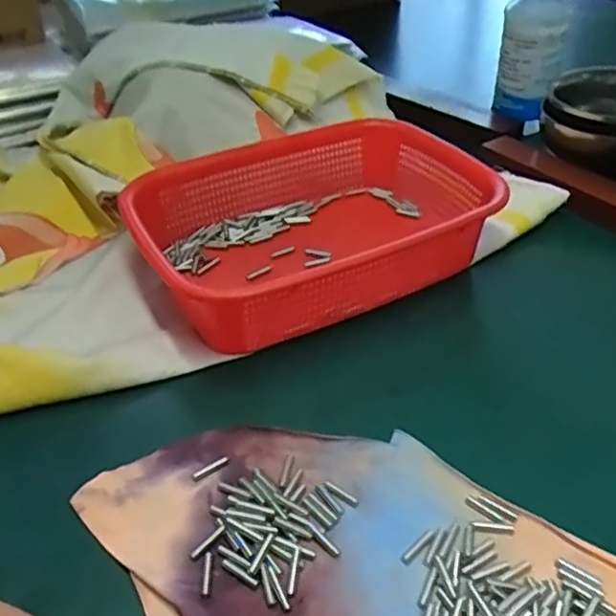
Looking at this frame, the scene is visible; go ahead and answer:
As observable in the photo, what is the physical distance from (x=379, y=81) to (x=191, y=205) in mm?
279

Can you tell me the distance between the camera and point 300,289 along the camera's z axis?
42.8 cm

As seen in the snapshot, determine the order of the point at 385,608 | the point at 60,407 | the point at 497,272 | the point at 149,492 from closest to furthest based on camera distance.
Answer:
the point at 385,608 < the point at 149,492 < the point at 60,407 < the point at 497,272

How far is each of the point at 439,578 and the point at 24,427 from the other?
0.287m

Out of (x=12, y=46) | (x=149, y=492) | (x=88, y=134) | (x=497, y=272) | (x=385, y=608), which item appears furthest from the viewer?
(x=12, y=46)

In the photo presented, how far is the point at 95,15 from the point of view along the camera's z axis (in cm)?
66.4

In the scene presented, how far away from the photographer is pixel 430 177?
0.580 meters

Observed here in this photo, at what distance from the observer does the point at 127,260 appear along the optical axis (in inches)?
21.28

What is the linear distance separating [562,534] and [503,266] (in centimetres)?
26.0

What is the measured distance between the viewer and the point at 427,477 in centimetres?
37.2

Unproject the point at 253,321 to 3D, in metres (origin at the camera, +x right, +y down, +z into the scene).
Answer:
(-0.038, 0.010, 0.436)

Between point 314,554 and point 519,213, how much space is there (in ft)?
1.161

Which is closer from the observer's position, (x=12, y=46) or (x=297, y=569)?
(x=297, y=569)

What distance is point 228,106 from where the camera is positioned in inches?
24.31

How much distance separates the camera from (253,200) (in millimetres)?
592

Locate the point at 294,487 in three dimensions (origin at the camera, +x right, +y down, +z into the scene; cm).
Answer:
(-0.8, 10.7, 37.1)

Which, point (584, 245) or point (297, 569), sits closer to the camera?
point (297, 569)

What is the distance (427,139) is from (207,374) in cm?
29.7

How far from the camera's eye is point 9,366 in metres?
0.421

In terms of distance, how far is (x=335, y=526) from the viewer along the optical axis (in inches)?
13.80

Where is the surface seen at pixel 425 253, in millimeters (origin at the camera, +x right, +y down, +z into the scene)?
(87, -40, 464)

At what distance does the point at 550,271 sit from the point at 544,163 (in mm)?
194

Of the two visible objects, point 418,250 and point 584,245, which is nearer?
point 418,250
